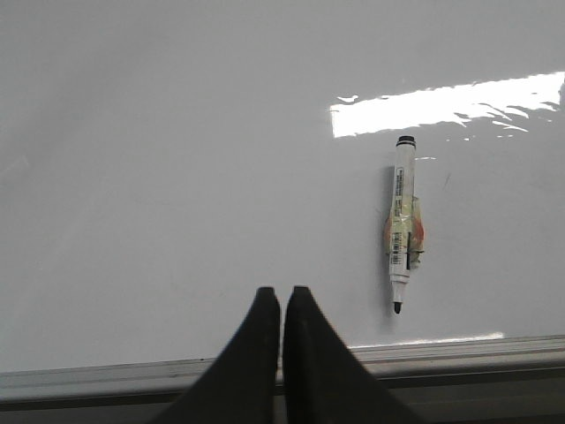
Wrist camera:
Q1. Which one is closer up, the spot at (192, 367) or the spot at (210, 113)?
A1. The spot at (192, 367)

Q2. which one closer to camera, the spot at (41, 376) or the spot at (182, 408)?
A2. The spot at (182, 408)

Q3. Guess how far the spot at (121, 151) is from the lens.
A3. 0.389 meters

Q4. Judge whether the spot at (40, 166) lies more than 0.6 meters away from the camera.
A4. No

